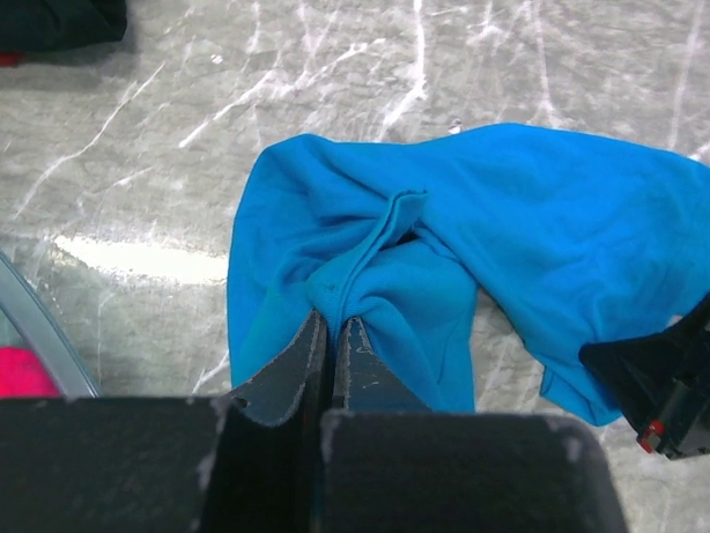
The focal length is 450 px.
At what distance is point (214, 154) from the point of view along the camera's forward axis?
11.62 inches

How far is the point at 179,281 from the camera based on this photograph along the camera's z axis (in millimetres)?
281

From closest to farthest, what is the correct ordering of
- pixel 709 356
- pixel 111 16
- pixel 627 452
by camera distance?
pixel 709 356
pixel 111 16
pixel 627 452

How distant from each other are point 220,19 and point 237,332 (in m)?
0.214

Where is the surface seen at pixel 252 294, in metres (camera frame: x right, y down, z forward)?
(-0.059, 0.016, 0.262)

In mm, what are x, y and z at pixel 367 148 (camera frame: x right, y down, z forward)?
(8, -80, 306)

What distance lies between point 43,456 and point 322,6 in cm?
35.8

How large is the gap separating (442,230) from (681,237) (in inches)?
8.51

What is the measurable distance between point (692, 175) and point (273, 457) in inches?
17.11

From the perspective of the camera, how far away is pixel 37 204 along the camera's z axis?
26.6 cm

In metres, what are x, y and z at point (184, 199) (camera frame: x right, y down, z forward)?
(-0.108, -0.043, 0.287)

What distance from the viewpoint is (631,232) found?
14.08 inches

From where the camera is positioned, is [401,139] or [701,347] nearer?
[701,347]

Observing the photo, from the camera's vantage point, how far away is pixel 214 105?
0.299m

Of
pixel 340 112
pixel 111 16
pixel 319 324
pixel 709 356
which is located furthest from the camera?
pixel 340 112

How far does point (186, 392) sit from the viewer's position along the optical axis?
27.4 centimetres

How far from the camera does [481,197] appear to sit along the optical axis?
32.6cm

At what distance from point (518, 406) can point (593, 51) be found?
30.5cm

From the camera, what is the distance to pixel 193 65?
29.9 cm

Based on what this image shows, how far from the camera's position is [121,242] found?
0.903 ft

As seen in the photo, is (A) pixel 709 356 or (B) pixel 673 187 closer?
(A) pixel 709 356

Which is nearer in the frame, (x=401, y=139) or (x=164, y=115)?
(x=164, y=115)

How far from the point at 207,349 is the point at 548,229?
0.258 metres
